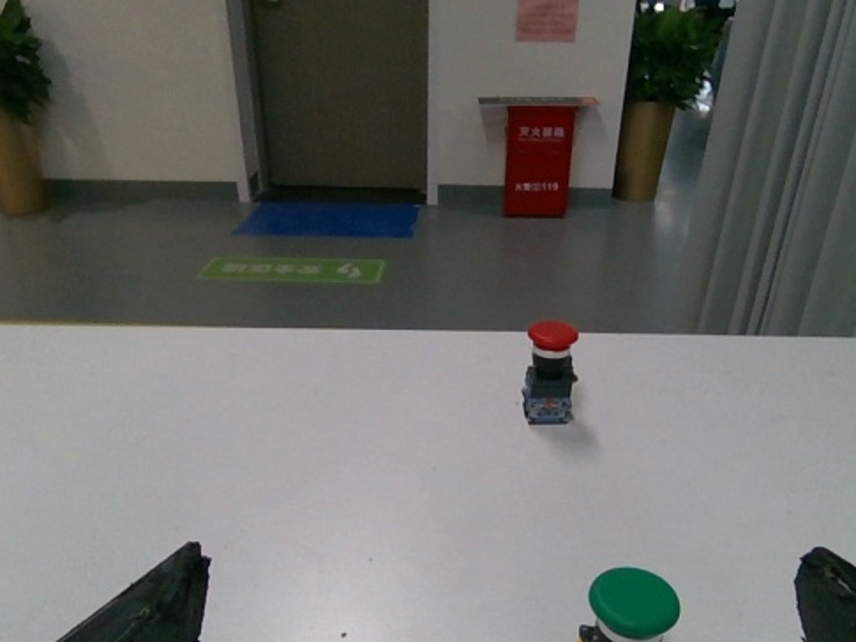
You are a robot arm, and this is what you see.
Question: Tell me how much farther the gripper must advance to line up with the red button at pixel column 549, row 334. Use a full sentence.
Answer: The fingertips would draw level with the red button at pixel column 549, row 334 after a forward move of 40.8 cm.

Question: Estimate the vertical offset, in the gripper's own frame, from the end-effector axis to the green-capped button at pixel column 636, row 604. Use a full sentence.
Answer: Seen from the wrist camera, the green-capped button at pixel column 636, row 604 sits off the gripper axis vertically, at 14.1 cm down.

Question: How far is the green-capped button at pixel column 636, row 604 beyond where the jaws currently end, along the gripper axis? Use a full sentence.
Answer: The axial distance from the jaws to the green-capped button at pixel column 636, row 604 is 13.1 cm.

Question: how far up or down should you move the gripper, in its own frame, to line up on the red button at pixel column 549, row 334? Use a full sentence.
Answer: The up/down move of the end effector in its own frame that lines it up with the red button at pixel column 549, row 334 is 14.5 cm down.

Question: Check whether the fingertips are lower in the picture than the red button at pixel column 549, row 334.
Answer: Yes.

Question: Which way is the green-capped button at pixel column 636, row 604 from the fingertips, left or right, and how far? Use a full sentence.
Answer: In the left-right direction, the green-capped button at pixel column 636, row 604 is displaced from the claw by 7.4 cm right.

